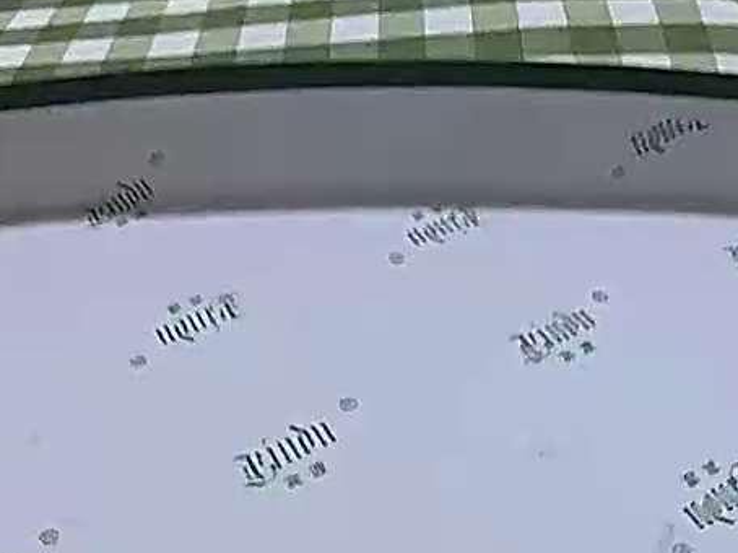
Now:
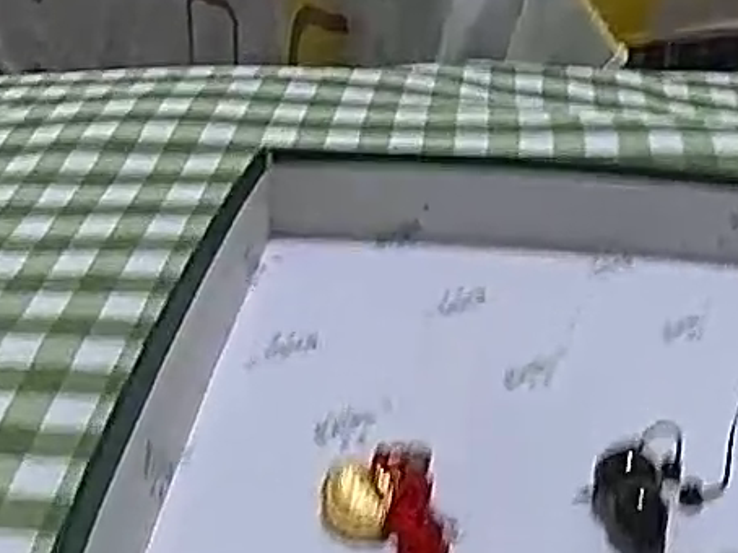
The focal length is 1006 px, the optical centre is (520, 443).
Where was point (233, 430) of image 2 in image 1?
out of view
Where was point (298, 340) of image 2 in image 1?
out of view
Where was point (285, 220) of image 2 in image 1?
out of view
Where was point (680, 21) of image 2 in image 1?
out of view
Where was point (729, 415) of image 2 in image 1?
[632, 512]
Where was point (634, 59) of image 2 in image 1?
out of view
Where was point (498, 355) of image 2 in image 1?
[243, 419]
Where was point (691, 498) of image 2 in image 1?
out of view
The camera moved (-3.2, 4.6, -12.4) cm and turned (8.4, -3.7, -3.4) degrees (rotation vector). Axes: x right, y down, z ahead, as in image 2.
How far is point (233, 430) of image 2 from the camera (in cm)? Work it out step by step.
Match in image 1: out of view, so can't triangulate
Depth ≈ 26.8 cm
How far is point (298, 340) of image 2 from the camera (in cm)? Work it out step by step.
Match in image 1: out of view, so can't triangulate
Depth ≈ 30.2 cm
